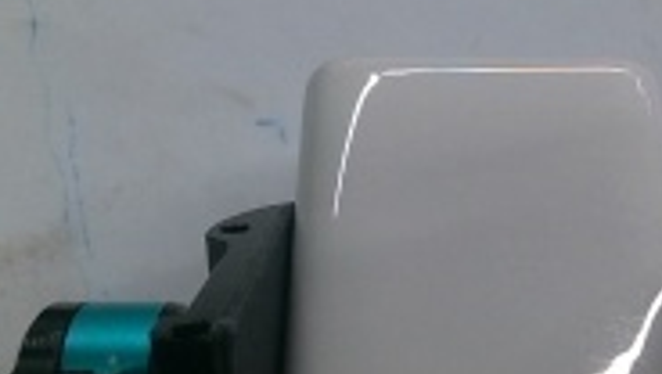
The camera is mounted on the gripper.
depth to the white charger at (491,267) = 76 millimetres
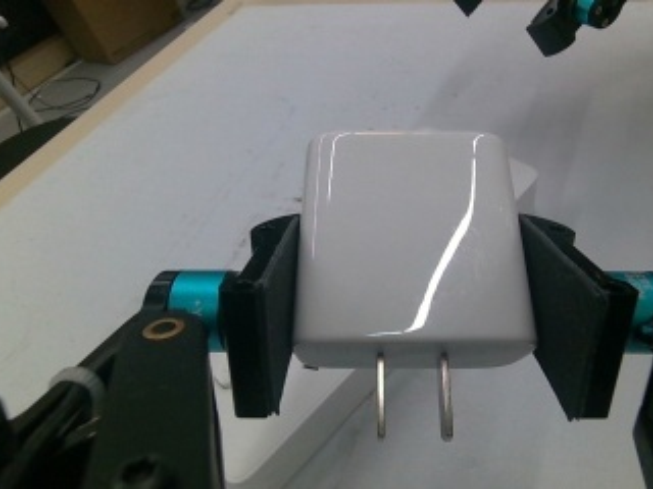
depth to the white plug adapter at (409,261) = 78 millimetres
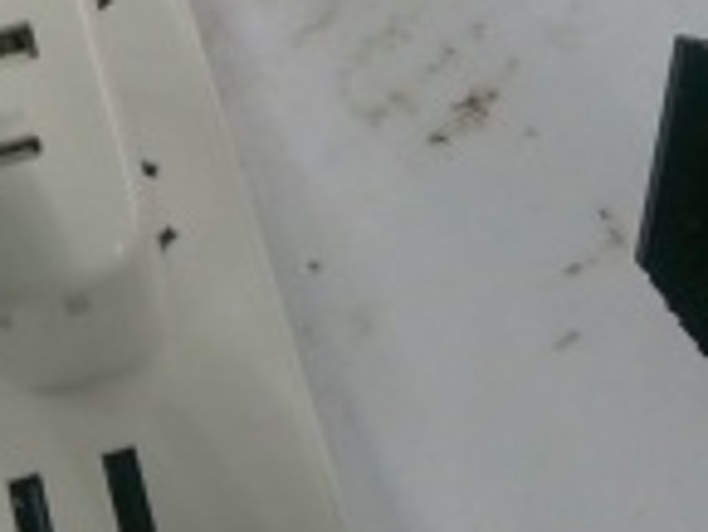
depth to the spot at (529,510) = 184 millimetres
